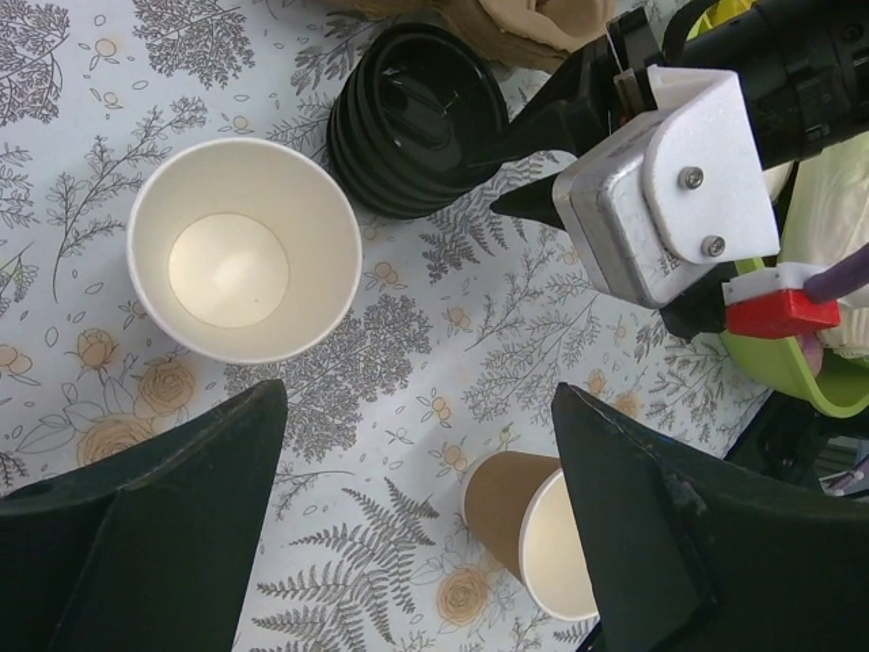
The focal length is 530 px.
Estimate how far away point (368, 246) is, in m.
0.334
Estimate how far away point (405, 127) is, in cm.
28.2
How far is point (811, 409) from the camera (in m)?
0.525
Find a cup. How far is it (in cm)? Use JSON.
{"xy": [513, 508], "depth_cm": 29.3}
